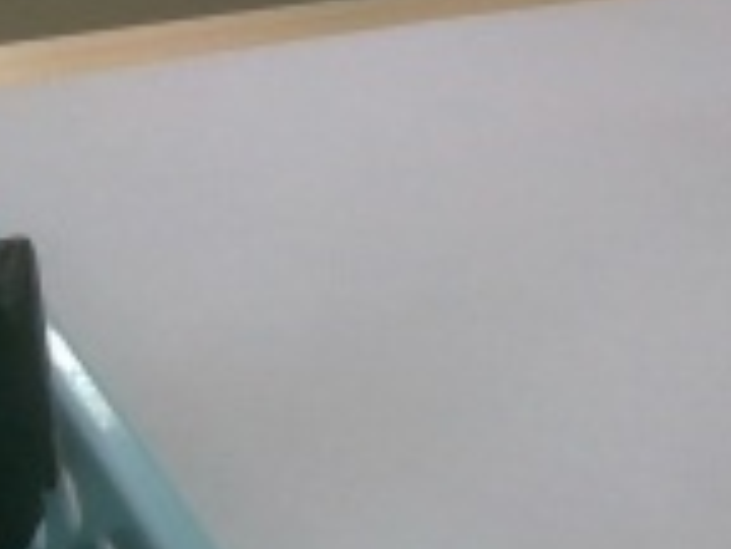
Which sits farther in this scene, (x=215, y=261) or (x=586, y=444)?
(x=215, y=261)

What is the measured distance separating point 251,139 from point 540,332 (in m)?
0.151

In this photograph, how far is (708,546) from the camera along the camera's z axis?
24.5 cm

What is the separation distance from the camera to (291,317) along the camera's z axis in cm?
31.5

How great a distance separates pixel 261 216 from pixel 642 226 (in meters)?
0.128

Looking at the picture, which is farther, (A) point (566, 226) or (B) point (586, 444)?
(A) point (566, 226)

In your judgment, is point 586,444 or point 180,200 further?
point 180,200

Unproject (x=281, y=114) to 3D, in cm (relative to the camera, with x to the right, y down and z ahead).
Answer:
(-3.2, -6.3, 43.4)

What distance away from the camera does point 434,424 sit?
0.278 meters

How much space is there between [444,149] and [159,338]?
15.5cm

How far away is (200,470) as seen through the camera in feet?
0.853

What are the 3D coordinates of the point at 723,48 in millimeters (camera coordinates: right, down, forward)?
(179, -113, 533)

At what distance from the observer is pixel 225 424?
27.4 cm

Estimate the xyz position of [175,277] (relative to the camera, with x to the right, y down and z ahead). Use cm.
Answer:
(-5.5, 0.0, 32.9)

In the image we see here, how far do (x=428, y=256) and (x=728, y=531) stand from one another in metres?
0.132

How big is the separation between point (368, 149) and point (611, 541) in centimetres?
20.3

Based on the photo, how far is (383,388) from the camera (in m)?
0.289

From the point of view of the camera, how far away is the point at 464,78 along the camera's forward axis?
477 millimetres

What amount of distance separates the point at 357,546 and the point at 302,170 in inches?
7.15

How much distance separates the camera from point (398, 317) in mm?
318

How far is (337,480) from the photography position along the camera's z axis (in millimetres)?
260
